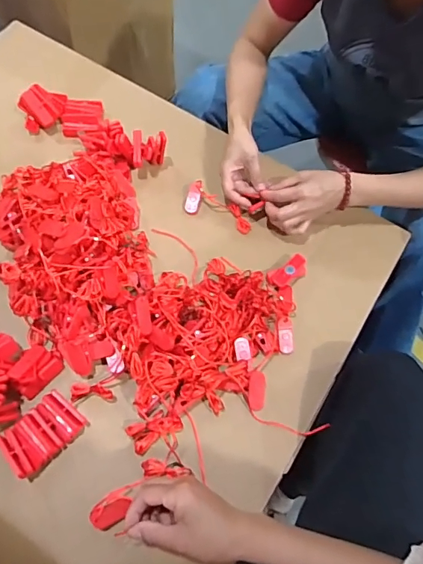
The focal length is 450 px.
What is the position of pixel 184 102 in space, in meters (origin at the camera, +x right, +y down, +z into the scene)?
(-0.049, -0.322, 0.810)

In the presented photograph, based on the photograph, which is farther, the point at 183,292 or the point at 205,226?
the point at 205,226

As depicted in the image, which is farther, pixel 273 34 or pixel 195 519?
pixel 273 34

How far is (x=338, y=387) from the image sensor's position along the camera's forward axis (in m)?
0.598

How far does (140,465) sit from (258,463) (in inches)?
5.80

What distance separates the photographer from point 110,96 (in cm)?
79.3

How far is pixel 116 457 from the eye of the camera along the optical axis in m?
0.563

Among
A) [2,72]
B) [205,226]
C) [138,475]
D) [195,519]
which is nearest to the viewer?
[195,519]

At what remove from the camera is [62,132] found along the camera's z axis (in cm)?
76.0

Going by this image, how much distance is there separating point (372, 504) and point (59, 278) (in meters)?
0.467

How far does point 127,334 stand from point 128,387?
7.9cm

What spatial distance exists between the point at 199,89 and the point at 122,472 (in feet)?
2.055

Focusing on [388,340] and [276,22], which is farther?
[388,340]

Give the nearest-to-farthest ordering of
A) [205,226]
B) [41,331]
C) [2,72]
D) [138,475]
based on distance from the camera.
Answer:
[138,475], [41,331], [205,226], [2,72]

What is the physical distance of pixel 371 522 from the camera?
51.3 centimetres

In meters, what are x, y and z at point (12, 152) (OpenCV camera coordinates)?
(-0.326, -0.212, 0.736)

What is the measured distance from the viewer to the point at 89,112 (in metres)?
0.771

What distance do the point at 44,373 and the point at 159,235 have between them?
0.851 feet

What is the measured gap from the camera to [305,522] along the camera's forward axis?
53.9 cm

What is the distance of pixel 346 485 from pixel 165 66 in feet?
3.727

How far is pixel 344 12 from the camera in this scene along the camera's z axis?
674mm

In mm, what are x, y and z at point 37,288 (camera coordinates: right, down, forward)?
(-227, 8, 588)

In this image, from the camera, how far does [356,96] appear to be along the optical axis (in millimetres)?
862
